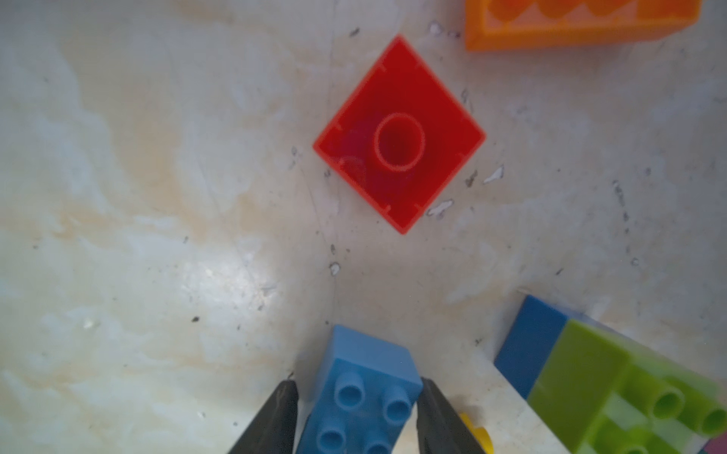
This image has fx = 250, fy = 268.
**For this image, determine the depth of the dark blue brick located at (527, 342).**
3.7 inches.

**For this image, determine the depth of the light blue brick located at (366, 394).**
3.2 inches.

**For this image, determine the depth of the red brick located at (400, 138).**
2.9 inches.

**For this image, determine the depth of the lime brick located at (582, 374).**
3.1 inches.

